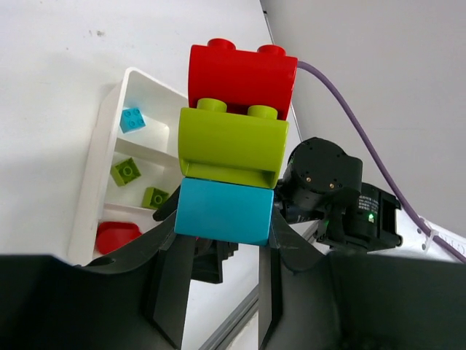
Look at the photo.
Input: Suppose someone insists the lime green brick at [156, 197] is not farther from the camera than the cyan lego at [215, 211]. Are they right or wrong?
Output: wrong
Input: Would the lime green brick at [156, 197] have to move rightward in the picture to reach its centre?
Output: yes
Input: If a flash went off at the camera, which object would its light reach first, the lime green brick at [156, 197] or the lime green lego at [223, 147]?
Output: the lime green lego
Input: If the lime green brick at [156, 197] were shoved to the left across the picture, would it head toward the middle or the edge?
Output: the edge
